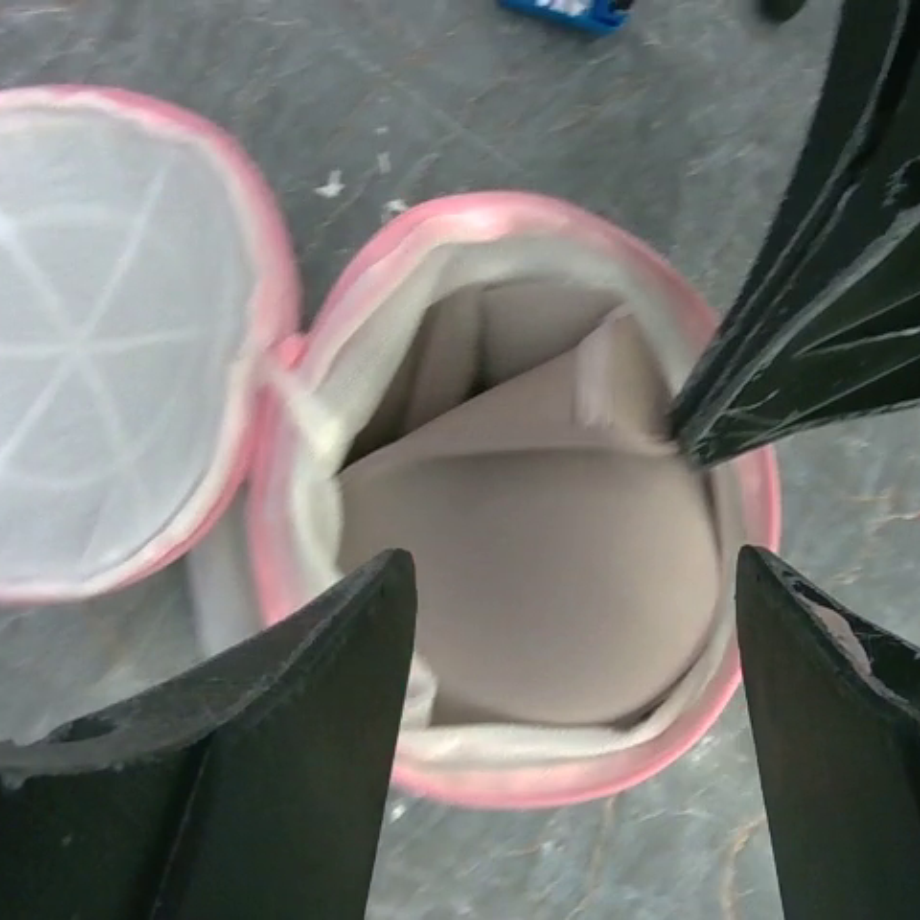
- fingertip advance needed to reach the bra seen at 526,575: 4 centimetres.
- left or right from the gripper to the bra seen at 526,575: Left.
